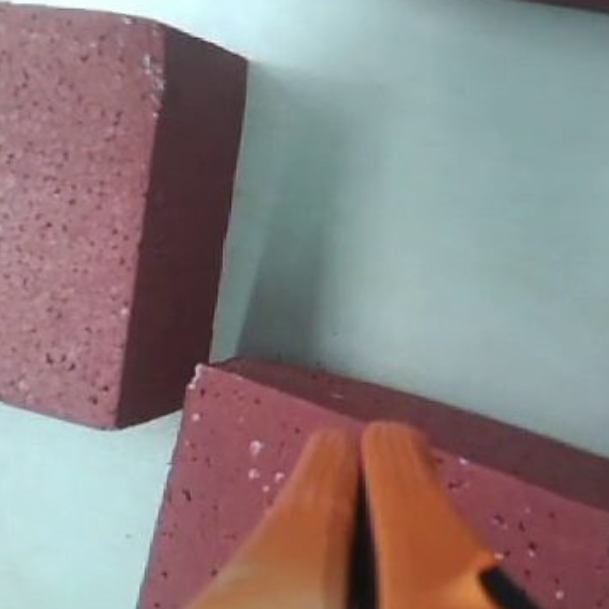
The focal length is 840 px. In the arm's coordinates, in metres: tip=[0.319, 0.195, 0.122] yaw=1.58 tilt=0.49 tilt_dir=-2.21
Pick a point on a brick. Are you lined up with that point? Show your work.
Brick: pixel (33, 159)
Spot straight below the gripper: (540, 351)
Gap right in the picture ≈ -0.142 m
Gap up in the picture ≈ 0.053 m
Picture right, in the arm's axes = (cos(yaw), sin(yaw)) = (cos(1.58), sin(1.58)) = (-0.009, 1.000)
Picture up, in the arm's axes = (-sin(yaw), cos(yaw)) = (-1.000, -0.009)
Move = gap right · picture right + gap up · picture up = -0.142 · (-0.009, 1.000) + 0.053 · (-1.000, -0.009) = (-0.052, -0.142) m
Target = tip + move = (0.319, 0.195) + (-0.052, -0.142) = (0.267, 0.053) m
Length of the move = √((-0.052)² + (-0.142)²) = 0.151 m
Lined up (within 0.02 m)? 0.151 ≥ 0.02, so no
